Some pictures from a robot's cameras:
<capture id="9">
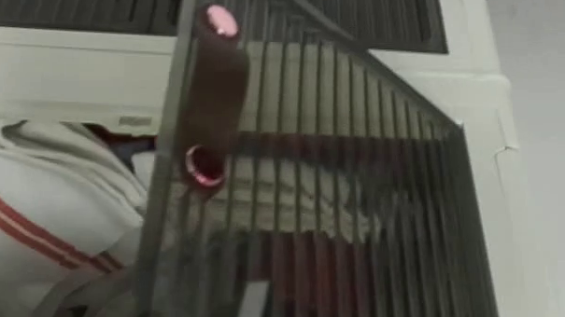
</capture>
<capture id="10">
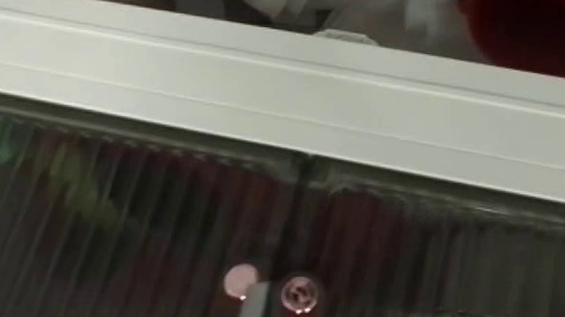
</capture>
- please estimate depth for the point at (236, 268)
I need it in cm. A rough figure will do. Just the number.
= 29
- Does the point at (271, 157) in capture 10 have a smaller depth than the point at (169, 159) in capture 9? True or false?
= false
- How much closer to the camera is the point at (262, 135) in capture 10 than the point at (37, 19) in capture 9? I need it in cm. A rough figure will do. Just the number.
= 15
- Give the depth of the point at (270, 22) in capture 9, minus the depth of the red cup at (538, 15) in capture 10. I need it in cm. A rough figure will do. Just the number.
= -13
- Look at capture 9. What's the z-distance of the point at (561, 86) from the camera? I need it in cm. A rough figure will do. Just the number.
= 87
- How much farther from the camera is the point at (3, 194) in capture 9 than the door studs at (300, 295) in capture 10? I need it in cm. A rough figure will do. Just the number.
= 17
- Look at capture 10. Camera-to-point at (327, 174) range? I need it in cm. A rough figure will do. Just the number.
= 30
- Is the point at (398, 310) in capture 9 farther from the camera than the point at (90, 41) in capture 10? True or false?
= false
